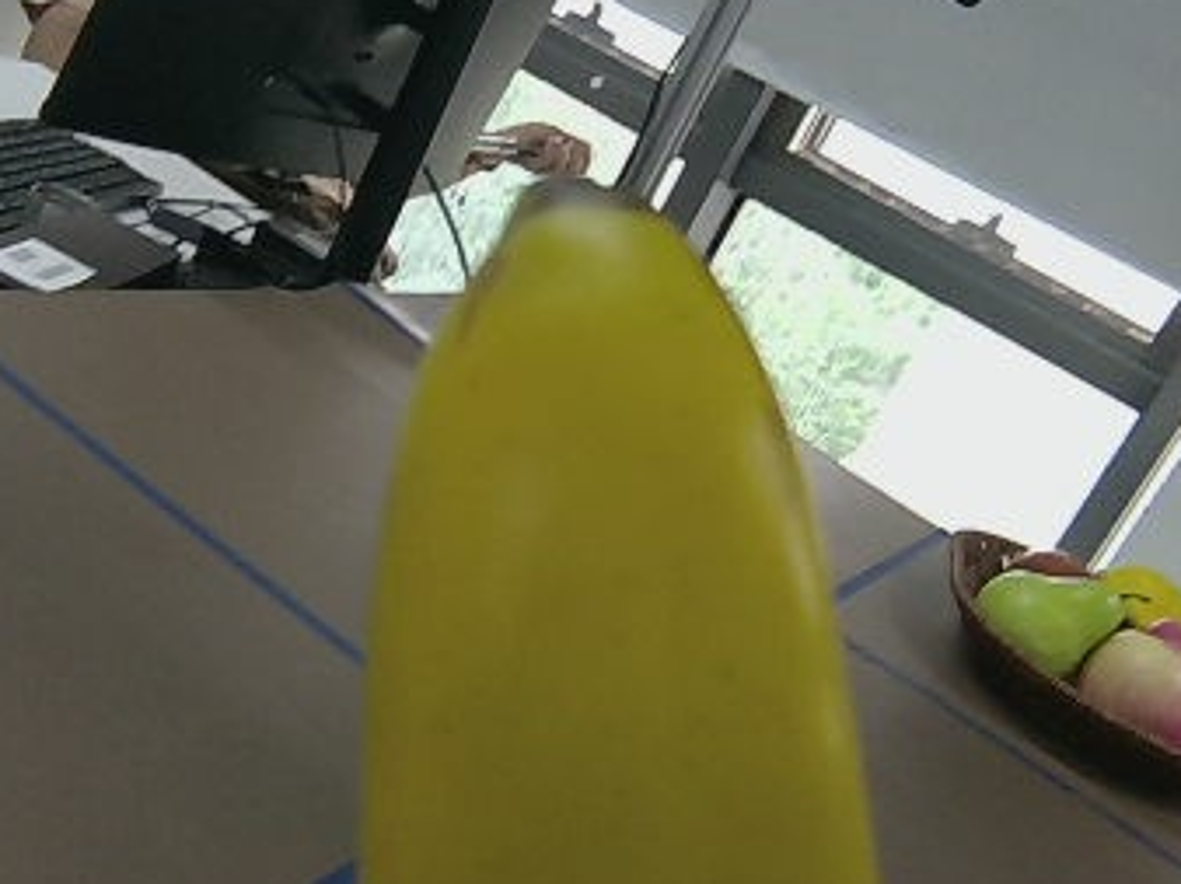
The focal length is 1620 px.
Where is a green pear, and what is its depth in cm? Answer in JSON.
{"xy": [1049, 616], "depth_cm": 101.2}
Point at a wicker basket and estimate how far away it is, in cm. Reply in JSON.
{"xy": [1049, 704], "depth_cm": 96.8}
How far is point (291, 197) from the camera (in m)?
1.387
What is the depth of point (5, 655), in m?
0.558
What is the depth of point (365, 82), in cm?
128.4
